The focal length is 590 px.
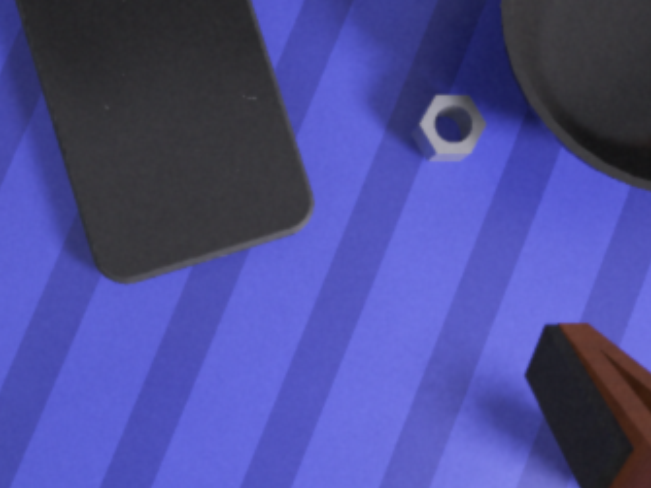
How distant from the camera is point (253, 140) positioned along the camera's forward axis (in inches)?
7.80

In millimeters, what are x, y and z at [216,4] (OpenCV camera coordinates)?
(-37, -79, 202)

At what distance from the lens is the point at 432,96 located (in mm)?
219

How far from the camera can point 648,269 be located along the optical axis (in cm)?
22.3

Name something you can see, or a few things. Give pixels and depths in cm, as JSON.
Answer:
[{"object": "nut", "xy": [461, 117], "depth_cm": 21.4}, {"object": "phone", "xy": [144, 45], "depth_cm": 19.7}]

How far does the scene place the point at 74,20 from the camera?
0.637 feet

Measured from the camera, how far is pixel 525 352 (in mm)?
212

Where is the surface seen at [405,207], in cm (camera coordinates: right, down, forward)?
(2.6, -1.2, 21.2)

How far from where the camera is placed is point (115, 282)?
192 millimetres

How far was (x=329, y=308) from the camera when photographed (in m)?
0.203

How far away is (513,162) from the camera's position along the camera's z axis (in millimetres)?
220
